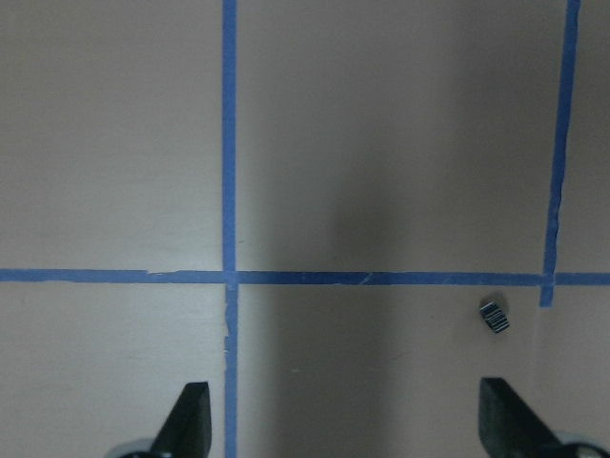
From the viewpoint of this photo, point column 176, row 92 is 32 centimeters away.
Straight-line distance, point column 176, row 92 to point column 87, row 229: 12 centimeters.
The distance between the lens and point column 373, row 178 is 33 centimeters.
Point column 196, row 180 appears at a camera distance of 33 centimeters.
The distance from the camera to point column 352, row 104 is 32 centimeters.
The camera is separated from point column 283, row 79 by 32 centimeters.
